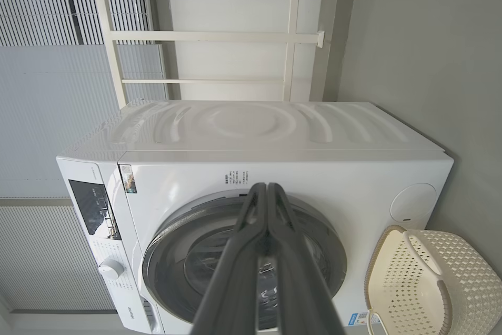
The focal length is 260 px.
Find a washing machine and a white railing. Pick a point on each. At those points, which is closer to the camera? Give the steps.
Washing machine: at (162, 171), depth: about 47.6 cm
White railing: at (291, 38), depth: about 106.6 cm
Depths: 47.6 < 106.6
Closer to the camera: washing machine
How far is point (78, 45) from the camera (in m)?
1.188
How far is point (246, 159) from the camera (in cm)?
48.3
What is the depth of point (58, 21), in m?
1.146
